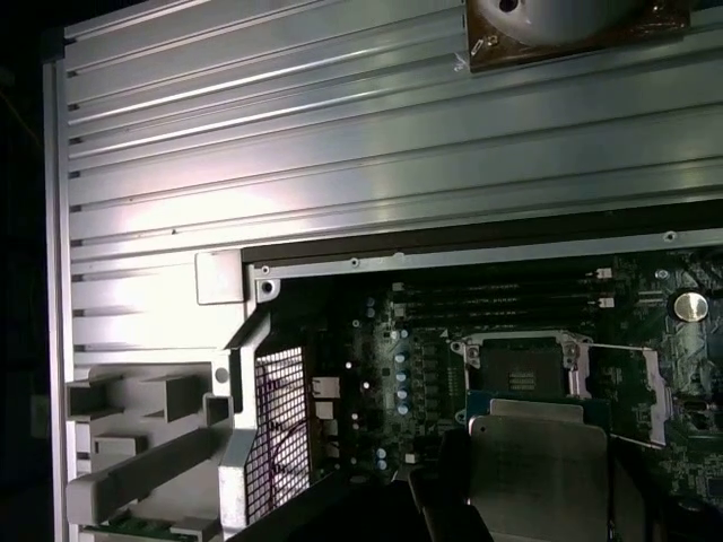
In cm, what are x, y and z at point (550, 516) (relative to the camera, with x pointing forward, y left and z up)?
(11.4, -4.9, -6.1)

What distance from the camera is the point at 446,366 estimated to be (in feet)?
0.977

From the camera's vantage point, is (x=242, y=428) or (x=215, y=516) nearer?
(x=242, y=428)

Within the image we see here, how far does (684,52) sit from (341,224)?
0.249 metres

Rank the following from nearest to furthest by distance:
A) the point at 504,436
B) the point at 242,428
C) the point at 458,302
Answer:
the point at 504,436, the point at 242,428, the point at 458,302

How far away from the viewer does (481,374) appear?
291 mm

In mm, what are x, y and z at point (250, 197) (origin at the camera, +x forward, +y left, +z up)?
(366, 89, 68)

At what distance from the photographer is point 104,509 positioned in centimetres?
26.6

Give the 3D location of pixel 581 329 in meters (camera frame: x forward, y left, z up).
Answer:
(0.275, -0.137, -0.031)

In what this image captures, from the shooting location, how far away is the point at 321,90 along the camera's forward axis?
0.354 meters

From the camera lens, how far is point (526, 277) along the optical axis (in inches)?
11.20

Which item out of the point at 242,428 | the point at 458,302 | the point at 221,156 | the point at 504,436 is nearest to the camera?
the point at 504,436

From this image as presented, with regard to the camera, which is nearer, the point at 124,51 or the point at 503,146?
the point at 503,146

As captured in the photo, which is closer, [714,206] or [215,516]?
[714,206]

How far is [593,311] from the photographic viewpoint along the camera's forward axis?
0.273 meters

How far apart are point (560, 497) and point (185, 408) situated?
314 millimetres

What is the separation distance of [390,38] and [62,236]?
34.9cm

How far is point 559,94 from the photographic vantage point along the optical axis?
302 millimetres

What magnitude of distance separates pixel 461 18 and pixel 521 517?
0.329 metres

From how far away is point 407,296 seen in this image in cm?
30.2

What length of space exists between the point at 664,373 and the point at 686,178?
0.123m

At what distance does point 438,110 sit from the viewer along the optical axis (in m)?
0.326

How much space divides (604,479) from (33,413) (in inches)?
65.25
